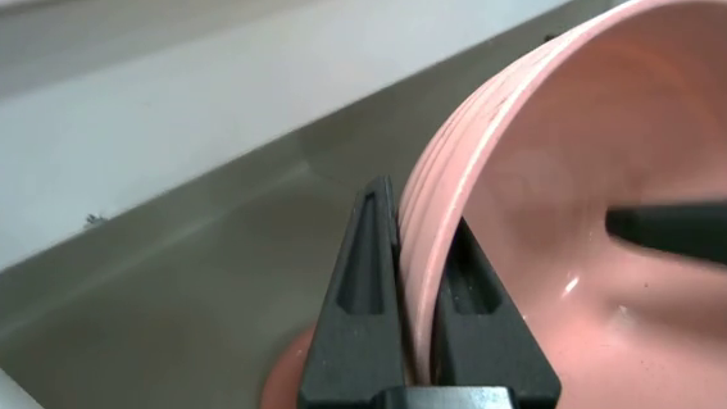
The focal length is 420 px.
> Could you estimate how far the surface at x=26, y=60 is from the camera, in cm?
Roughly 10.4 cm.
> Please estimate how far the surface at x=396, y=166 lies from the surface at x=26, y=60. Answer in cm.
~45.3 cm
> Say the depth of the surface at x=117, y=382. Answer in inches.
Close to 17.9 in.
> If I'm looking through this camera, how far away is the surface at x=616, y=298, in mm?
Around 163 mm.
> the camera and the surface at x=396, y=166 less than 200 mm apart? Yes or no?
no
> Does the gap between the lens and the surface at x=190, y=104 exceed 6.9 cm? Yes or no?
yes
